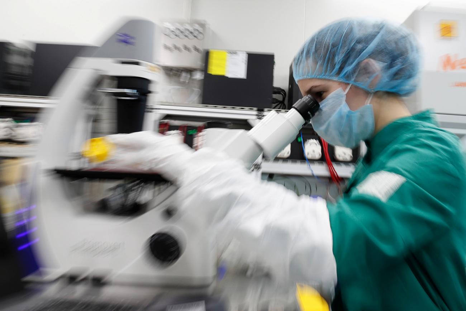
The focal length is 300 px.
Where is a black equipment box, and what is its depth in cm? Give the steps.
Pixel: (241, 86)
Opposite edges: (202, 94), (273, 76)
Size in pixels = √((273 - 202)² + (94 - 76)²) = 73 px
Physical size ≈ 30.5 cm
Distance from the camera = focal length · physical size / size in pixels = 300 · 30.5 / 73 = 125.3 cm
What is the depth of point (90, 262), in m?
0.52
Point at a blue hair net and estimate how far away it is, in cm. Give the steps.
Pixel: (362, 56)
Opposite edges: (298, 52), (419, 60)
Size in pixels = √((419 - 298)² + (60 - 52)²) = 121 px
Physical size ≈ 26.0 cm
Distance from the camera = focal length · physical size / size in pixels = 300 · 26.0 / 121 = 64.5 cm
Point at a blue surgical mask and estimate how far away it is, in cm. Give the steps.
Pixel: (343, 121)
Opposite edges: (315, 113), (374, 128)
Size in pixels = √((374 - 315)² + (128 - 113)²) = 61 px
Physical size ≈ 13.5 cm
Distance from the camera = focal length · physical size / size in pixels = 300 · 13.5 / 61 = 66.4 cm
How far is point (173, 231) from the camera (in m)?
0.50
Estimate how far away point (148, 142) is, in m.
0.52
